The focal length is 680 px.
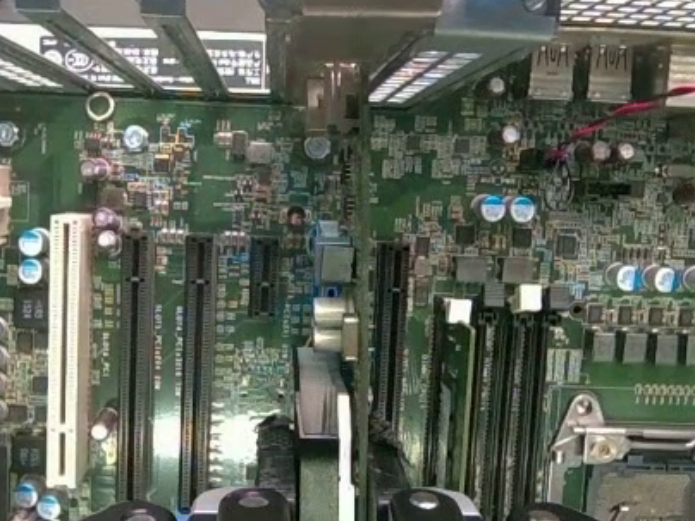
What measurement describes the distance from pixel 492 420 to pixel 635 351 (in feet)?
0.167

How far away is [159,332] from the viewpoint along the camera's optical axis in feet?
0.713

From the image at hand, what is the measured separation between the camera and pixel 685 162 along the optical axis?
230mm

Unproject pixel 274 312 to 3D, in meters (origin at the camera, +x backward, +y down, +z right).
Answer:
(-0.218, 0.016, -0.024)

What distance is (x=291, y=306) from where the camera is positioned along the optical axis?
0.726 feet

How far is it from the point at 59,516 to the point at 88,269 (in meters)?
0.084

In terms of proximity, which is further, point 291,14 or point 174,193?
point 174,193

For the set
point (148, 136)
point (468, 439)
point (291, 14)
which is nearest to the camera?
point (291, 14)

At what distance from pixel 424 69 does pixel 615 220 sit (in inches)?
4.47

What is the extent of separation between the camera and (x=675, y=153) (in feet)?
0.751

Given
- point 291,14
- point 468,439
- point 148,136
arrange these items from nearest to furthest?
1. point 291,14
2. point 148,136
3. point 468,439

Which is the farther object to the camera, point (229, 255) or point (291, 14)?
point (229, 255)

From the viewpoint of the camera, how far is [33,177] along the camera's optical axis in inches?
8.17

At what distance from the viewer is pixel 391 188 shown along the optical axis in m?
0.221

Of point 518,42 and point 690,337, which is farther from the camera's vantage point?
point 690,337

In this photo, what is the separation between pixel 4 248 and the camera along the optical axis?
209mm

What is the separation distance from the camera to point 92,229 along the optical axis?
0.684ft

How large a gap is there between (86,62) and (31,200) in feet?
0.217

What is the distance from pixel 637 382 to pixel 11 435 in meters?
0.208

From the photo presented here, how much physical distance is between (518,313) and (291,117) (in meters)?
0.095

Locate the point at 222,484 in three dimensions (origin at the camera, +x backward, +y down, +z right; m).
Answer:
(-0.225, 0.074, -0.042)

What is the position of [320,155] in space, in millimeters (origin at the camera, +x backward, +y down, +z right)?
(-216, -34, -9)

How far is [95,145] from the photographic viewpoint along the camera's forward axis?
0.208 meters
